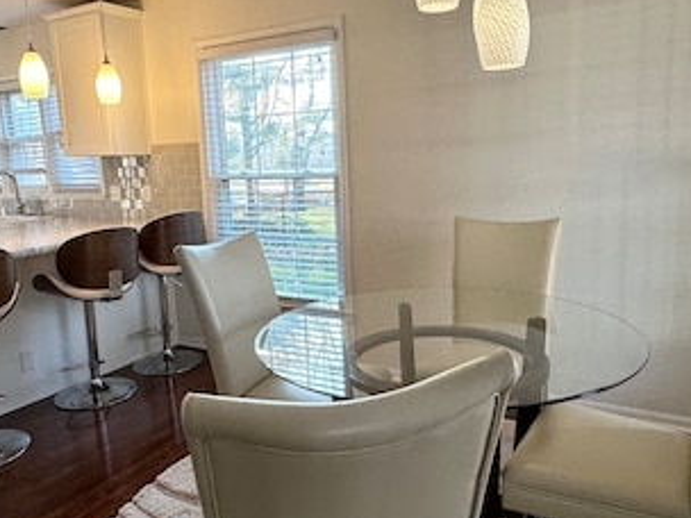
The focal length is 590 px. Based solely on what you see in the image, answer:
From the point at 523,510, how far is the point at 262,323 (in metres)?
1.21

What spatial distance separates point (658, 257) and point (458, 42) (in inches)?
54.7

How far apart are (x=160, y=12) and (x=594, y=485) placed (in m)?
3.75

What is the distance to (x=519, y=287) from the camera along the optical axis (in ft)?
8.16

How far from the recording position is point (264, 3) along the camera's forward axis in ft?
11.3

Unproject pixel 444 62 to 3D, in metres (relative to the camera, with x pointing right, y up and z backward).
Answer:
(0.50, 1.00, -2.96)

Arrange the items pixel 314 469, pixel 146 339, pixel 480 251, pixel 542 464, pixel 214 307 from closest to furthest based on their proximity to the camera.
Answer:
pixel 314 469
pixel 542 464
pixel 214 307
pixel 480 251
pixel 146 339

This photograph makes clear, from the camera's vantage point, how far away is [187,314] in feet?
13.6

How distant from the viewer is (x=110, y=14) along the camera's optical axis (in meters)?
3.78

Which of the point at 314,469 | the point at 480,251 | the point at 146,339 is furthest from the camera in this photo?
the point at 146,339

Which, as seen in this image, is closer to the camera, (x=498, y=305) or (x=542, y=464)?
(x=542, y=464)

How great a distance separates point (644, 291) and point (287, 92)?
2205mm

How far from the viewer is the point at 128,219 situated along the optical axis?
4.34m

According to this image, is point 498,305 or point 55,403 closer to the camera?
point 498,305

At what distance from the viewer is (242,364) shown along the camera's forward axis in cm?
216

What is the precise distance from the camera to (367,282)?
3390mm

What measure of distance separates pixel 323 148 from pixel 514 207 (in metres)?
1.16

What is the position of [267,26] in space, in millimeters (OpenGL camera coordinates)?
(-463, 1379, -3440)

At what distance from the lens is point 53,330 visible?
344 centimetres

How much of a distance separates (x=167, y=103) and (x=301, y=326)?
239 centimetres

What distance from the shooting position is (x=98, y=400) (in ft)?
10.8

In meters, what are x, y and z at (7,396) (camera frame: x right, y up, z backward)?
(-1.81, -0.73, -3.19)

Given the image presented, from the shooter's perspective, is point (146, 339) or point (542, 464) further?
point (146, 339)
